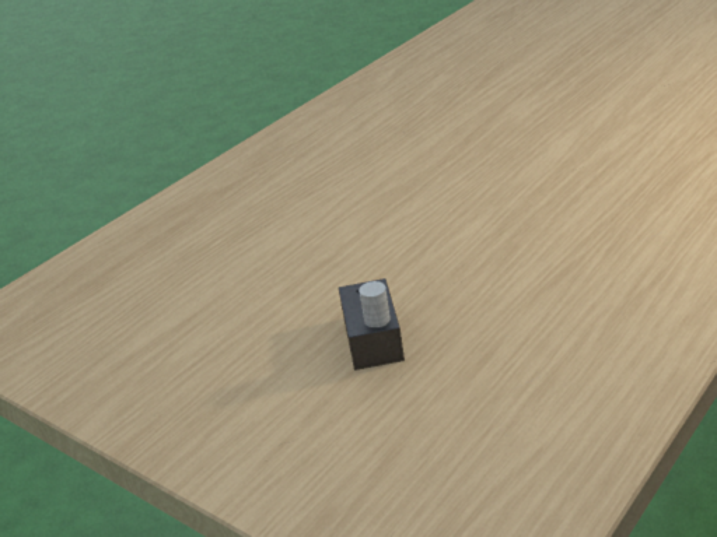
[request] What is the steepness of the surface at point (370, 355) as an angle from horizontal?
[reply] about 90°
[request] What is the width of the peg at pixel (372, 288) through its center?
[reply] about 0.020 m
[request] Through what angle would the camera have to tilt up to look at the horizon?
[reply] about 33°
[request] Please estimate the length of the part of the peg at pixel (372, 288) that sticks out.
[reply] about 0.029 m
